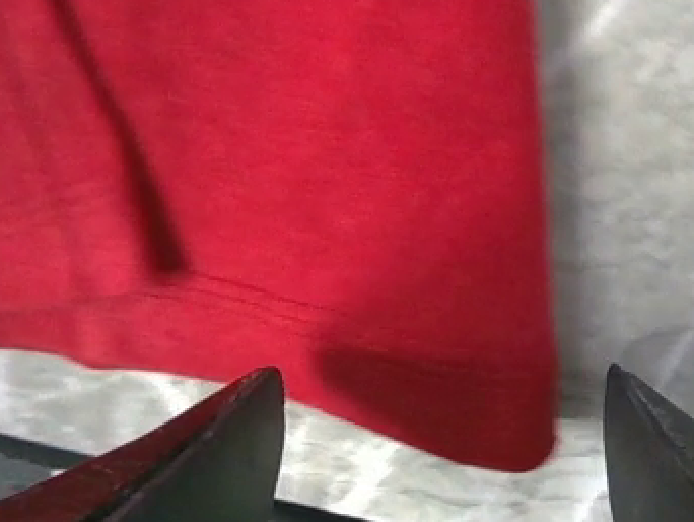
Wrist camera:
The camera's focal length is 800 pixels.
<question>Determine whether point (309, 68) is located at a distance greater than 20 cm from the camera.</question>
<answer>no</answer>
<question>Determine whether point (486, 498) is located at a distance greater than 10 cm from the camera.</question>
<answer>yes</answer>
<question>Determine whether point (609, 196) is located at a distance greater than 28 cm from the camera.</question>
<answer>no</answer>
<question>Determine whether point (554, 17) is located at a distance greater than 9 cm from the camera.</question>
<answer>yes</answer>
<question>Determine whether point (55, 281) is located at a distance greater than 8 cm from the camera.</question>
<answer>yes</answer>
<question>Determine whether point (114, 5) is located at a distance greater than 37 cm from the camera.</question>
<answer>no</answer>
